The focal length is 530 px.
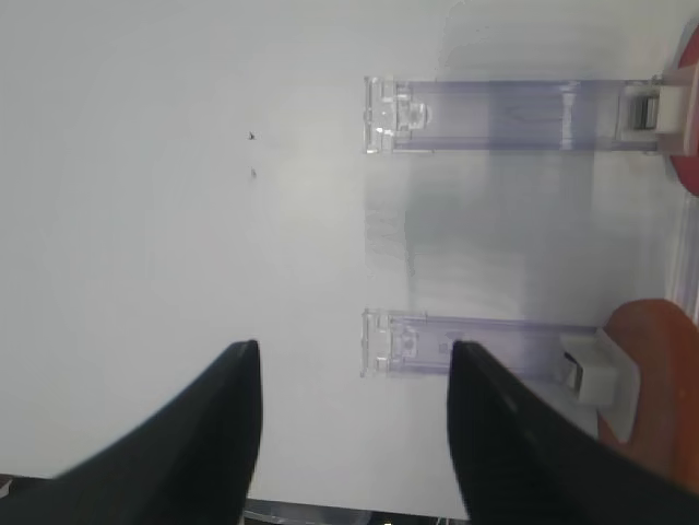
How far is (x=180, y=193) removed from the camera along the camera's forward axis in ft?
1.004

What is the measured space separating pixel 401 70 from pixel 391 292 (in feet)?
0.394

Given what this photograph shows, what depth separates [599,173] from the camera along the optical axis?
276mm

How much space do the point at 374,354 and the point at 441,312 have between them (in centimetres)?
4.7

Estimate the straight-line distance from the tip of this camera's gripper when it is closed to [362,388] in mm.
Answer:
206

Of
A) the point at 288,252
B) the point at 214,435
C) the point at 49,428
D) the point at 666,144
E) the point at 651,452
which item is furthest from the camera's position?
the point at 49,428

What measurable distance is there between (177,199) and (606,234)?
0.773ft

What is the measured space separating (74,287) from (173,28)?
0.163 m

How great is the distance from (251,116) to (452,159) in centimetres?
11.1

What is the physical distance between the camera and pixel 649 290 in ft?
0.939

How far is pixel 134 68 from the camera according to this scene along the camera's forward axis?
0.294m

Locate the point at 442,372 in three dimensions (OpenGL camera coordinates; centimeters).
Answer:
(5.3, -7.7, -30.9)

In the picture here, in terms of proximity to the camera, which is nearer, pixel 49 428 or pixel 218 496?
pixel 218 496

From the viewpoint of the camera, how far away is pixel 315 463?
331 millimetres

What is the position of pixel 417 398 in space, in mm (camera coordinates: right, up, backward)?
(39, -94, -314)

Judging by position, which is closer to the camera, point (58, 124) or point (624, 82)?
point (624, 82)

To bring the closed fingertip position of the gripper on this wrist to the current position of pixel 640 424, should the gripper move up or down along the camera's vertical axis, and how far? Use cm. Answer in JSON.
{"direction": "down", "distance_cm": 5.3}

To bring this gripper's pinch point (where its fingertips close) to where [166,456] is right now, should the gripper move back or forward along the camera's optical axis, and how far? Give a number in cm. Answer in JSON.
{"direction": "back", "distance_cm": 4.8}

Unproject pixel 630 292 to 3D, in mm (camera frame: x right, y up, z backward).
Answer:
(149, -29, -288)

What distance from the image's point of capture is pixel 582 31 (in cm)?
26.3

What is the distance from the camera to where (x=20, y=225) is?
32.3cm

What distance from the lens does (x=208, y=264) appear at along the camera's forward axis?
0.313 m

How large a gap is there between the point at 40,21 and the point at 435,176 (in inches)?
9.11

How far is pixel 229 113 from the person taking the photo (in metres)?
0.293

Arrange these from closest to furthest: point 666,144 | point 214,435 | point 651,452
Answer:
point 214,435 → point 651,452 → point 666,144

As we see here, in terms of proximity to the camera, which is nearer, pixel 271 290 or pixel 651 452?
pixel 651 452

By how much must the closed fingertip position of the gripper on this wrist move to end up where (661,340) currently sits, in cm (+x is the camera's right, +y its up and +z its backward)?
(12.6, -1.4, -9.9)
